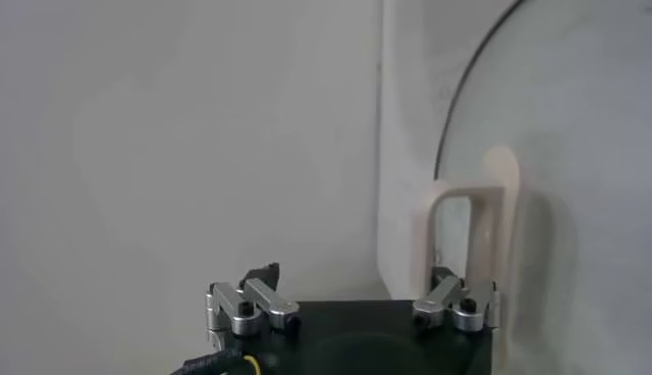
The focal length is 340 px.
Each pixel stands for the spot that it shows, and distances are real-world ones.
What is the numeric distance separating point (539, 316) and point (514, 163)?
86 millimetres

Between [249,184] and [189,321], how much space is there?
0.943 ft

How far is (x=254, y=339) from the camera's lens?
0.479ft

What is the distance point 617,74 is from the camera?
13.6 centimetres

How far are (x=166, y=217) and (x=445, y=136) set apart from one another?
1.607 feet

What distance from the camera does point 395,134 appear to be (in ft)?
1.53

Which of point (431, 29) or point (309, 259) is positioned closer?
point (431, 29)

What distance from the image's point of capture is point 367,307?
17.1cm

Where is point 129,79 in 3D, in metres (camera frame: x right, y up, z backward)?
(-0.318, 0.176, -0.528)

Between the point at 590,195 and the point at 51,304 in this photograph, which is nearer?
the point at 590,195

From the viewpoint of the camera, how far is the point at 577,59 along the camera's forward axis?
6.13 inches

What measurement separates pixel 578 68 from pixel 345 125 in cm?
42.8

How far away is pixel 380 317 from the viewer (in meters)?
0.16

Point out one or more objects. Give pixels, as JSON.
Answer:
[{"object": "handle", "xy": [475, 229]}]

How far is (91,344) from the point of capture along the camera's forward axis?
61.8 centimetres

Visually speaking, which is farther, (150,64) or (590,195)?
(150,64)

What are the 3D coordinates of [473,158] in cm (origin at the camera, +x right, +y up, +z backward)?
(10.7, 2.4, -24.8)

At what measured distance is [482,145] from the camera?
236 mm
